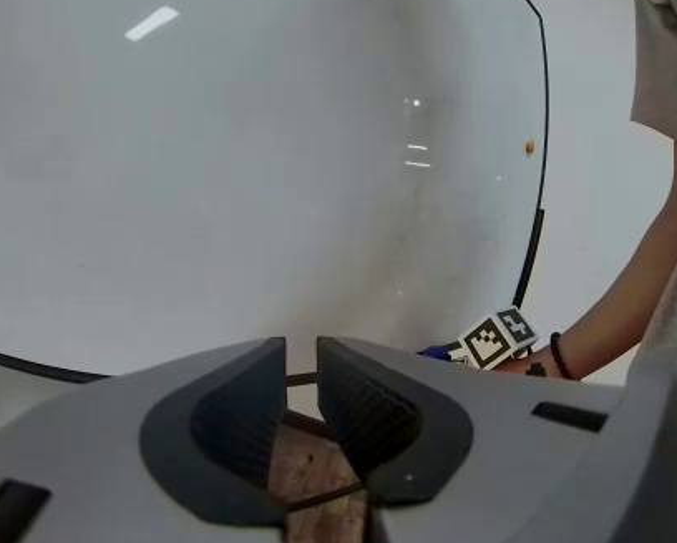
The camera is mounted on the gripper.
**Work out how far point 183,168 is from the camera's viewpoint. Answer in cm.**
19 centimeters

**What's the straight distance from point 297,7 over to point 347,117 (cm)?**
14 centimeters

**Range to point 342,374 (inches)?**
4 inches

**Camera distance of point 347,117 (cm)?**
24 centimeters

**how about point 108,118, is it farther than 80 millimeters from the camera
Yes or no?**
yes

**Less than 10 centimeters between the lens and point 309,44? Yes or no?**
no

